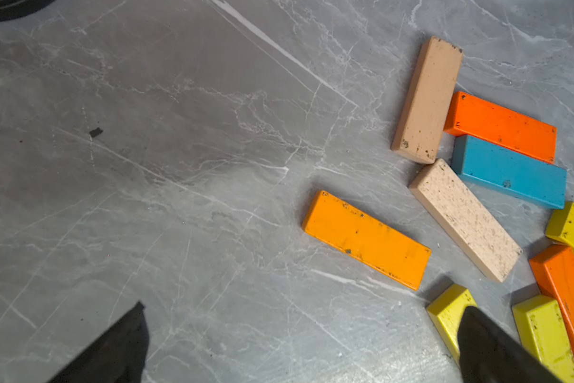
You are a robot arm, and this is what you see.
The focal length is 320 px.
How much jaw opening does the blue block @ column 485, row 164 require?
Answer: 3.1 centimeters.
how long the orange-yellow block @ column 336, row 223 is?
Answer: 8.7 centimeters.
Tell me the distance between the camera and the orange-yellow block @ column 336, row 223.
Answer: 20.8 centimeters.
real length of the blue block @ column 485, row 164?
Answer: 9.3 centimeters.
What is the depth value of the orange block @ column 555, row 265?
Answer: 23.5 centimeters.
